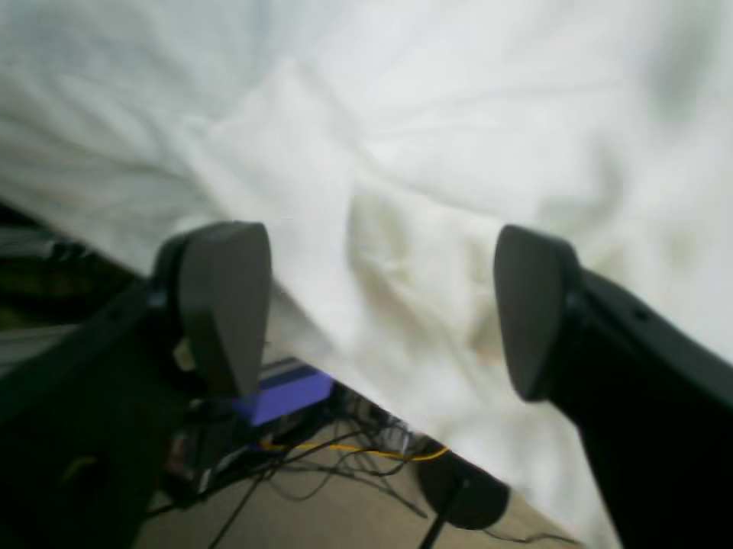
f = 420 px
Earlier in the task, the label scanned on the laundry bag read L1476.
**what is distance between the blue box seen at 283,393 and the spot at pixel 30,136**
Approximately 324 millimetres.

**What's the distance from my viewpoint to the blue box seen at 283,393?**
About 380 millimetres.

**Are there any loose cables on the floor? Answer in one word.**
Yes

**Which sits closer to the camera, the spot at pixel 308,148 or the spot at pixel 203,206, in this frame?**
The spot at pixel 308,148 is nearer.

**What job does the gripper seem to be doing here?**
Handling or arranging white fabric

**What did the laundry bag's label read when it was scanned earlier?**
The laundry bag's label read L1476.

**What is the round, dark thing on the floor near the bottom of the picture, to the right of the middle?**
It looks like a round black base with a thin dark pole or cable running to it.

